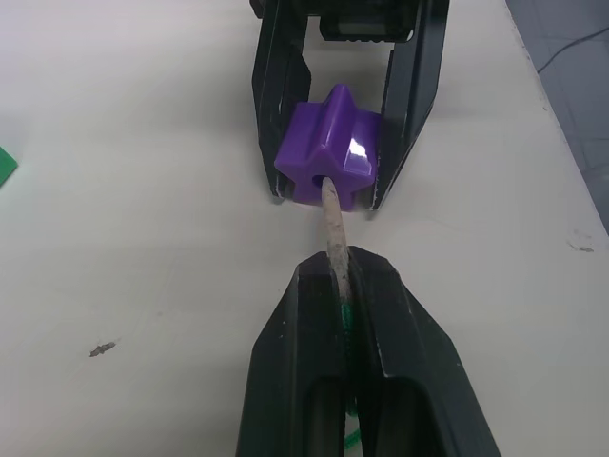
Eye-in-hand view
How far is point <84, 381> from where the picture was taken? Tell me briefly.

The depth of point <84, 381> is 10.6 centimeters.

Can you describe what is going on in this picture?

Two black grippers face each other over a white table. The far one holds a purple star-shaped piece with a hole in it, while the near one grips a string or cord whose pale, stiff-looking end is at the hole. Part of a green object shows at the left edge.

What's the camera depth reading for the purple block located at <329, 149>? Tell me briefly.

The distance between the lens and the purple block located at <329, 149> is 10.9 centimeters.

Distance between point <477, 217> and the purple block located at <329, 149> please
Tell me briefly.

From point <477, 217> to the purple block located at <329, 149> it is 5.8 centimeters.

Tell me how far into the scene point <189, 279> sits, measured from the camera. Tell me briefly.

Looking through the camera, point <189, 279> is about 12.1 centimeters away.

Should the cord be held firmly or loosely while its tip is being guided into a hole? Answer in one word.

Firmly

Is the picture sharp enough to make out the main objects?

Yes, the main objects are clear enough to make out, though the image is a little soft.

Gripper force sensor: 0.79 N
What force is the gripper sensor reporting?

0.79 N

